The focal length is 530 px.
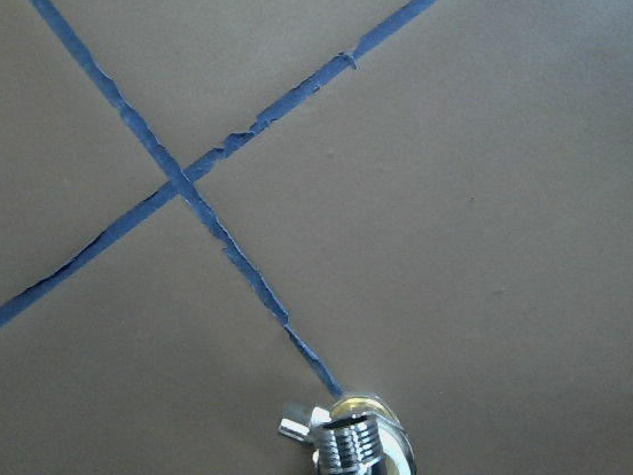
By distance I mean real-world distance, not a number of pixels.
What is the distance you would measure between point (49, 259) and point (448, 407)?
0.805ft

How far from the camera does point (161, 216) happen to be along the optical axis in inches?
12.36

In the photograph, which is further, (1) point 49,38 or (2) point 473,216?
(1) point 49,38

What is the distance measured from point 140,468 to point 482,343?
205 millimetres

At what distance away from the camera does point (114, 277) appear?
310 millimetres

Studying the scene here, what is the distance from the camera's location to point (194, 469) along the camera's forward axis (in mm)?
294

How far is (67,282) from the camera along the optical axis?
310 mm

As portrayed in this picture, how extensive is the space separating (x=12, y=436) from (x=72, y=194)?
14.2 cm

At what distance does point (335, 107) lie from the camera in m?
0.321

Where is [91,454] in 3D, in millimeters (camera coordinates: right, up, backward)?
(-126, -122, -297)

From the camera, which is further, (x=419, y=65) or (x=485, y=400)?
(x=419, y=65)

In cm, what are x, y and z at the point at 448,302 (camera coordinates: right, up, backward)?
(7.6, -3.7, -30.4)

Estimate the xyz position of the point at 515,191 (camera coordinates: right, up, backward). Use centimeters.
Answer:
(11.7, 2.7, -31.2)

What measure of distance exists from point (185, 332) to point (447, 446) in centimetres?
16.1

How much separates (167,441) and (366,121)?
21.8 centimetres

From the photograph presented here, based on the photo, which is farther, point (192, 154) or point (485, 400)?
point (192, 154)

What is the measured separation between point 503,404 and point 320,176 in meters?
0.167

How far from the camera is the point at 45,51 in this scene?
330mm

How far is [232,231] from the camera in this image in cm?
31.2

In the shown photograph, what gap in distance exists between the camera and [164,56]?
32.7 centimetres

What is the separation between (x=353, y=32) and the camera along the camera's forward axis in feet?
1.073
